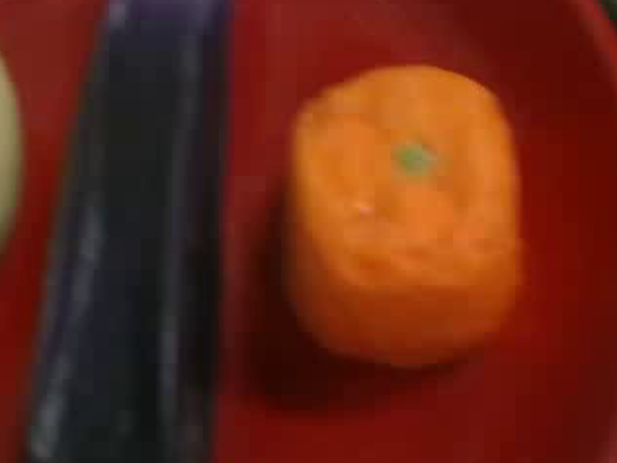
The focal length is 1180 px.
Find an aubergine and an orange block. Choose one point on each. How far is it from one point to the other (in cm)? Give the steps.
Aubergine: at (131, 264), depth ≈ 25.2 cm
Orange block: at (405, 215), depth ≈ 23.6 cm
Difference across the image ≈ 5.8 cm
Depth difference = 25.2 - 23.6 = 1.6 cm
Total distance = √(difference across the image² + depth difference²) = √(5.8² + 1.6²) = 6.0 cm
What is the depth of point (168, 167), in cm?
25.9
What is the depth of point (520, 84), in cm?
28.5
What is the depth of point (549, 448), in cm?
26.3
